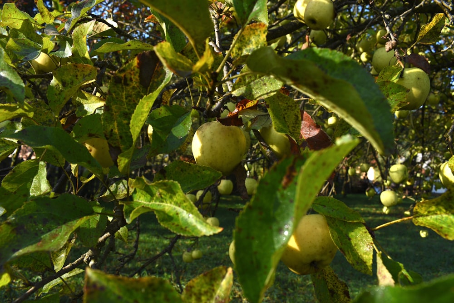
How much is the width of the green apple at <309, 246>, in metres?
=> 0.057
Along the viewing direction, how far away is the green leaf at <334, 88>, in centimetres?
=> 28.8
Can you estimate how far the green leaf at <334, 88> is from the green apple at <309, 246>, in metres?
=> 0.187
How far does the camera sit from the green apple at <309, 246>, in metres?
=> 0.430
